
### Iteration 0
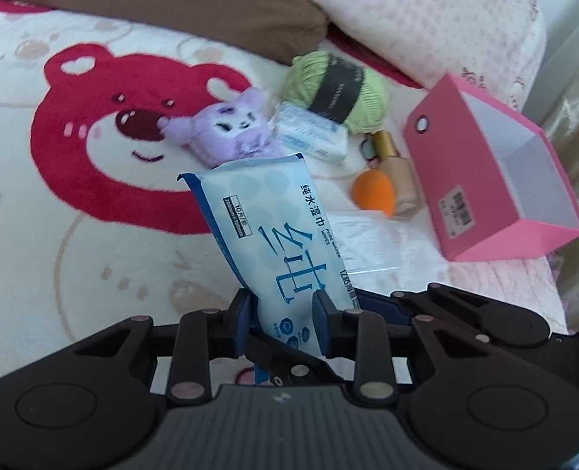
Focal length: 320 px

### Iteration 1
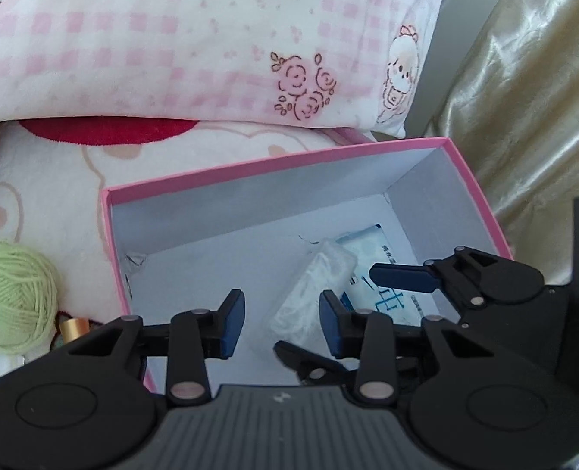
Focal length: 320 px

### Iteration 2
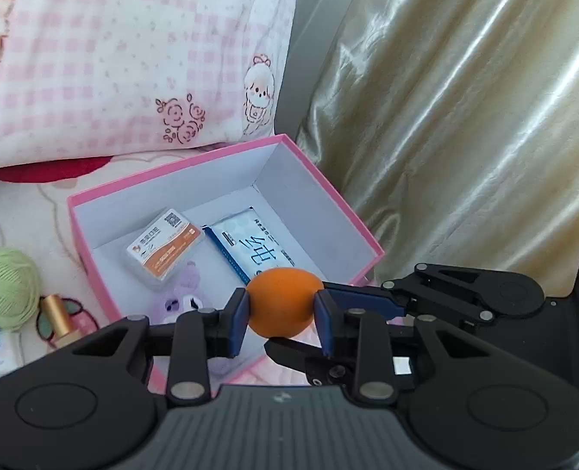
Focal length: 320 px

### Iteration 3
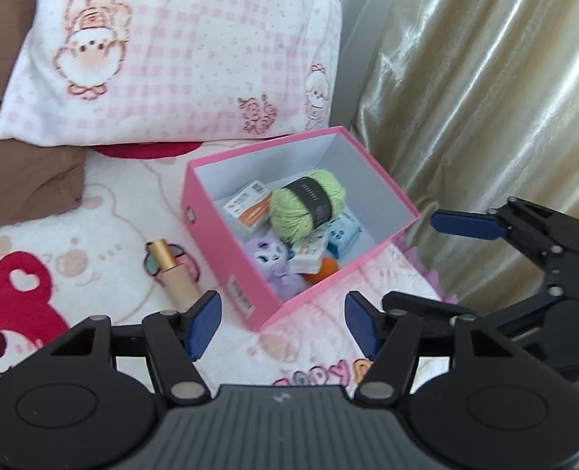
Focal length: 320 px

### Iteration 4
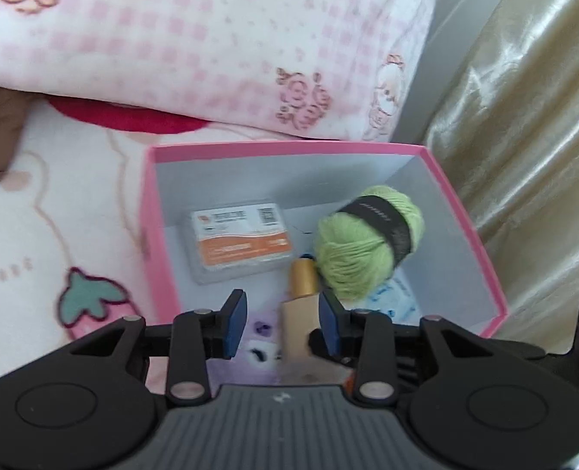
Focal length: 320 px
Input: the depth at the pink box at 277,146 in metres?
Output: About 0.225 meters.
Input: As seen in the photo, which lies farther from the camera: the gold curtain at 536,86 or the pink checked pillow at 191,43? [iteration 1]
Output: The gold curtain.
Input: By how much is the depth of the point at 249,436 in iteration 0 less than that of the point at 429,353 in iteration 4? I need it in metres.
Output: 0.030 meters.
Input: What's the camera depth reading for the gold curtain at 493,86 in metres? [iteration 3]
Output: About 0.602 meters.
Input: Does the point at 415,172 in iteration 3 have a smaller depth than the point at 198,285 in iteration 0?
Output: No.
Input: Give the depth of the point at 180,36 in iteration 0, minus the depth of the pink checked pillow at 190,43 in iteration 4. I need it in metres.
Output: 0.069 meters.
